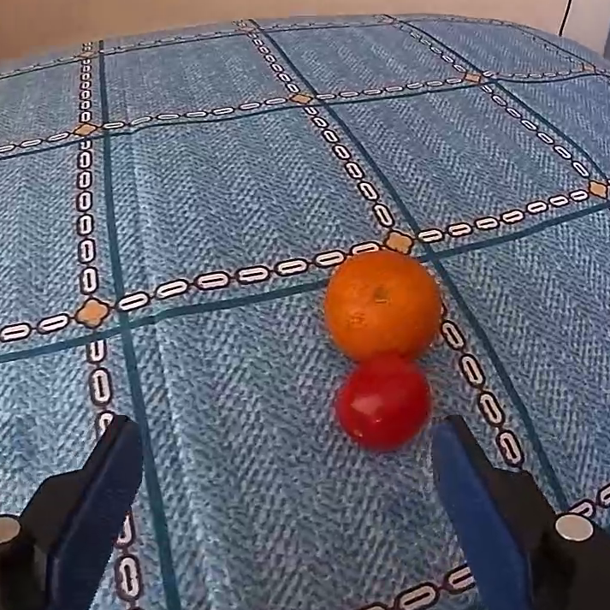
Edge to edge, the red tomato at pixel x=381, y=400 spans 0.026 metres.
